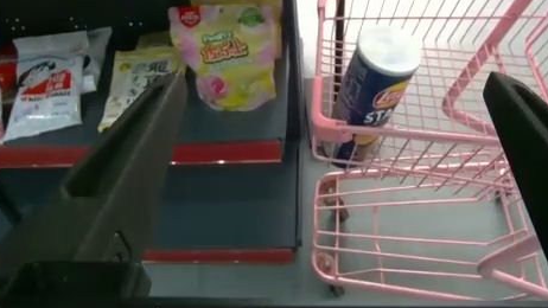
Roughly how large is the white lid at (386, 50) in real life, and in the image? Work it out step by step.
Real size ≈ 6.7 cm
Opposite edges: (357, 50), (421, 50)
Size in the image = 421 − 357 = 64 px
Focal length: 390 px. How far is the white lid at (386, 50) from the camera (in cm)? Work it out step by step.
Distance from the camera = focal length × real size ÷ size in the image = 390 × 6.7 ÷ 64 = 40.8 cm
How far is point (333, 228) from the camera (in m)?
1.09
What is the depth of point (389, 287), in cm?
88.9
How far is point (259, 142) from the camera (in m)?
0.69
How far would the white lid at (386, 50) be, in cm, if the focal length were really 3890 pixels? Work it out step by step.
Distance from the camera = focal length × real size ÷ size in the image = 3890 × 6.7 ÷ 64 = 407.2 cm
